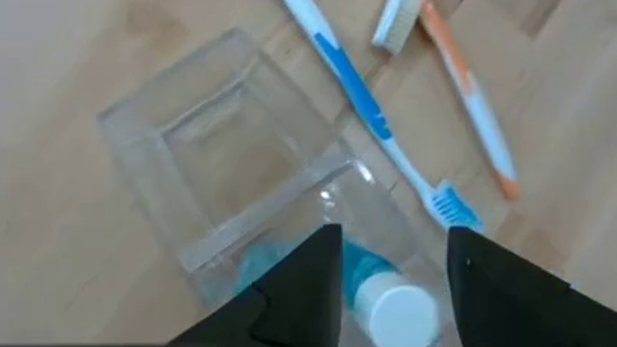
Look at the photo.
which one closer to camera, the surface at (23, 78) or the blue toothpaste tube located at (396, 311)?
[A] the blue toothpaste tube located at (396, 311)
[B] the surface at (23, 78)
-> A
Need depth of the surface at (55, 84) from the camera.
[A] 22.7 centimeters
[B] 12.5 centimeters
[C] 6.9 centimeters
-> A
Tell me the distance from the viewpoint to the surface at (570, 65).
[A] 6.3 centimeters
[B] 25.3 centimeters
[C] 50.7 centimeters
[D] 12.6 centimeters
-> B
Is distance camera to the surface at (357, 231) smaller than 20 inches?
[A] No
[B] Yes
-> B
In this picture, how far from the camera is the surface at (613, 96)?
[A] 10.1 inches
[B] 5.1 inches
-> A
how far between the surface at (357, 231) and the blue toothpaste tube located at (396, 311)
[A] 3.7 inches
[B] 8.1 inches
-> A
